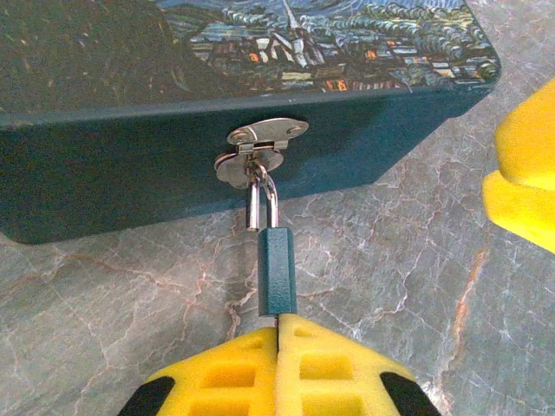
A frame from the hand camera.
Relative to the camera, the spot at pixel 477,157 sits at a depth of 0.202 metres.
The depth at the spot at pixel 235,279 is 0.138 metres.
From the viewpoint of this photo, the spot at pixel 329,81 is 0.089 metres away.
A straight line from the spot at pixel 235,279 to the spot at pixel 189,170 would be 0.055 metres long.
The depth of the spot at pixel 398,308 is 0.152 metres.
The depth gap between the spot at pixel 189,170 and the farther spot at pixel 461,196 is 0.086 metres.
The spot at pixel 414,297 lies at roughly 0.156 metres from the camera.
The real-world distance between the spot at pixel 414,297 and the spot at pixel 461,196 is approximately 0.069 metres.
